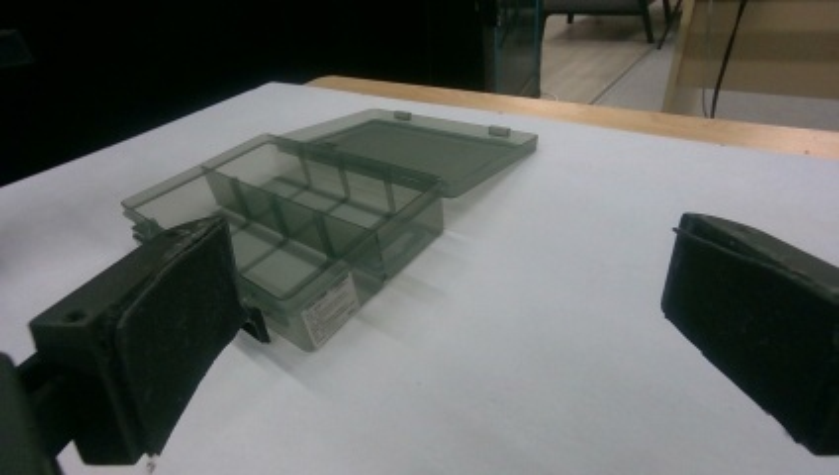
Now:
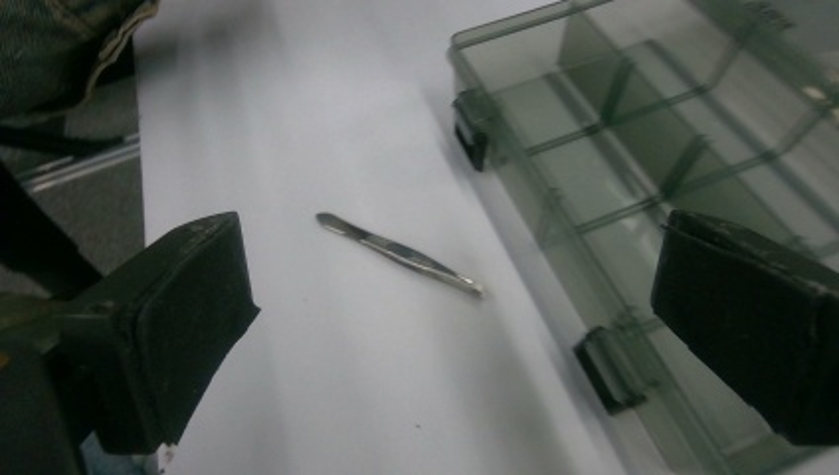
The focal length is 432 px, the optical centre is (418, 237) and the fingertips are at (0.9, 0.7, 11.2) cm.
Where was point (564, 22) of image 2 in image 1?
[205, 179]
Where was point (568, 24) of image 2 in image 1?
[209, 179]
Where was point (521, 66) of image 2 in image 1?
[191, 211]
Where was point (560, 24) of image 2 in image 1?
[203, 180]
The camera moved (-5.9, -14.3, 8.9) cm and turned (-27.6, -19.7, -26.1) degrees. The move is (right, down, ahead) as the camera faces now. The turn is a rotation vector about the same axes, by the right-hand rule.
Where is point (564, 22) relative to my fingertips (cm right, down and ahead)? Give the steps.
In image 1: (205, 179)
Lens distortion: small
Without the rotation = (205, 179) rotated by (27.6, 19.7, 26.1) degrees = (441, -118)
Disparity in y = -118 - 22 = -140 px
Pixels from centre = -118 - 237 = -355 px
Depth = (focal length * move down - pixels from centre * move ahead) / disparity = (432 * (-14.3) - (-355) * 8.9) / (-140) = (-6177.6 - (-3159.5)) / (-140) = -3018.1 / (-140) = 21.6 cm
Right of the camera = (x - centre x) * depth / focal length = (564 - 418) * 21.6 / 432 = 7.3 cm
Down from the camera = (y - centre y) * depth / focal length = (22 - 237) * 21.6 / 432 = -10.8 cm
From the fingertips = (right, down, depth) - fingertips = (7.3, -10.8, 21.6) - (0.9, 0.7, 11.2) = (6.4, -11.5, 10.4) cm
Between the fingers? no
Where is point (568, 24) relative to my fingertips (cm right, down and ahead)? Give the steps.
In image 1: (209, 179)
Lens distortion: small
Without the rotation = (209, 179) rotated by (27.6, 19.7, 26.1) degrees = (445, -117)
Disparity in y = -117 - 24 = -141 px
Pixels from centre = -117 - 237 = -354 px
Depth = (focal length * move down - pixels from centre * move ahead) / disparity = (432 * (-14.3) - (-354) * 8.9) / (-141) = (-6177.6 - (-3150.6)) / (-141) = -3027 / (-141) = 21.5 cm
Right of the camera = (x - centre x) * depth / focal length = (568 - 418) * 21.5 / 432 = 7.5 cm
Down from the camera = (y - centre y) * depth / focal length = (24 - 237) * 21.5 / 432 = -10.6 cm
From the fingertips = (right, down, depth) - fingertips = (7.5, -10.6, 21.5) - (0.9, 0.7, 11.2) = (6.6, -11.3, 10.3) cm
Between the fingers? no
